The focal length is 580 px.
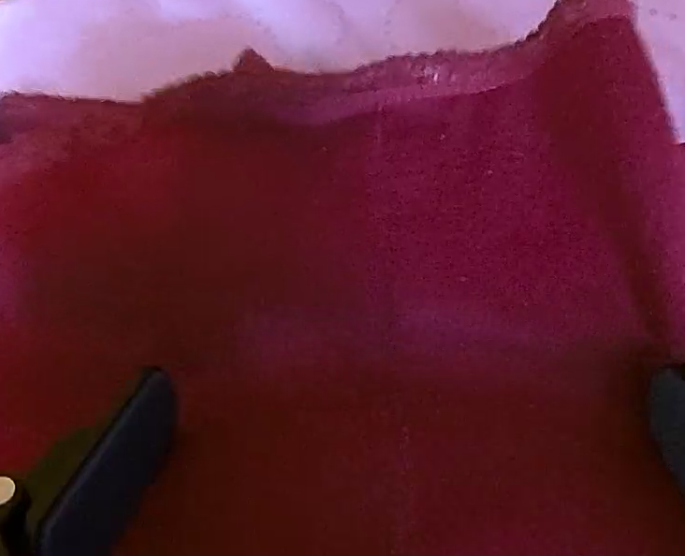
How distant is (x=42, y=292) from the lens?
5.46 inches

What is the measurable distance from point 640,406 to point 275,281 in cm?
8.3

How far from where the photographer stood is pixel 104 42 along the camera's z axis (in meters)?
0.28

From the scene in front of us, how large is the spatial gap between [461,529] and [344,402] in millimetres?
34

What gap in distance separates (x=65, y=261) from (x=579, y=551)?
0.447ft

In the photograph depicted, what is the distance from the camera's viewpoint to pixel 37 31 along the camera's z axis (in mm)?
322

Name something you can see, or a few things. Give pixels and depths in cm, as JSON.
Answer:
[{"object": "garment", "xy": [270, 261], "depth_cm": 13.0}]

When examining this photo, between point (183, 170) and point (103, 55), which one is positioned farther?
point (103, 55)

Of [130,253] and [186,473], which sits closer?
[186,473]

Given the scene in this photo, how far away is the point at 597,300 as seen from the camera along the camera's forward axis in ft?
0.37

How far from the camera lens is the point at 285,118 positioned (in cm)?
14.6

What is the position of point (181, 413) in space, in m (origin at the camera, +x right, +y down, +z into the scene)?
(-0.035, 0.030, 0.121)

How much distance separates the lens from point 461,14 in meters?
0.22

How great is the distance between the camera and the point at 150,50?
26.0 cm

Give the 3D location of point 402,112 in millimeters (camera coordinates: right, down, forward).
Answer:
(15, -41, 141)

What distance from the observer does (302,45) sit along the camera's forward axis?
22.9 centimetres

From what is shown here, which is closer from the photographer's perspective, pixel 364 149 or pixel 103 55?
pixel 364 149

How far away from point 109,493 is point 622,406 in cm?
9.8
